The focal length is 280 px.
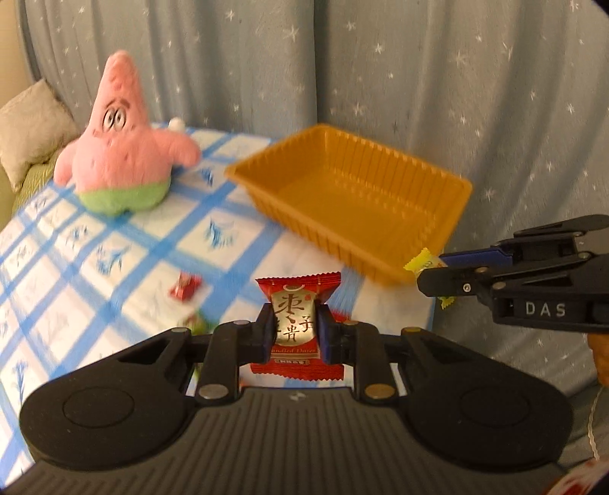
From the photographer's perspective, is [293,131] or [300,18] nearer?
[300,18]

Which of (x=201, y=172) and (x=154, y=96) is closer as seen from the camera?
(x=201, y=172)

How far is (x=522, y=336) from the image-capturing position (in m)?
0.602

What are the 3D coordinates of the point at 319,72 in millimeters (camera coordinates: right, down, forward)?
(44, -328, 484)

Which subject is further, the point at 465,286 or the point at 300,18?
the point at 300,18

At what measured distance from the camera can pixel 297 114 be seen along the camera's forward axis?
0.484 metres

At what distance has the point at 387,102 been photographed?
0.479 metres

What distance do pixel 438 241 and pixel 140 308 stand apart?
0.329 metres

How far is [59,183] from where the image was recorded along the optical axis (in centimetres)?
33.2

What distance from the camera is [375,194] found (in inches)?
16.48

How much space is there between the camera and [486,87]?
330 mm

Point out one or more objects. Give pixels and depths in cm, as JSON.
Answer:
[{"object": "blue-and-white checked cloth", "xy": [126, 243], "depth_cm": 35.2}, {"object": "orange ribbed plastic tray", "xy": [353, 198], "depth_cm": 41.4}, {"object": "pink star-shaped plush toy", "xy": [122, 144], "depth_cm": 31.4}]

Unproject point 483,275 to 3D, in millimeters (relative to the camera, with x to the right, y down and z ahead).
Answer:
(103, 19, 130)

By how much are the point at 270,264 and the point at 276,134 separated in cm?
32.0

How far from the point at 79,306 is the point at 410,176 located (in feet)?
1.612

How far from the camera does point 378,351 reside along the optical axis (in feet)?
0.260

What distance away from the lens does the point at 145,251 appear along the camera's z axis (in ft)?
1.123

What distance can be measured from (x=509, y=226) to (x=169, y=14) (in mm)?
909
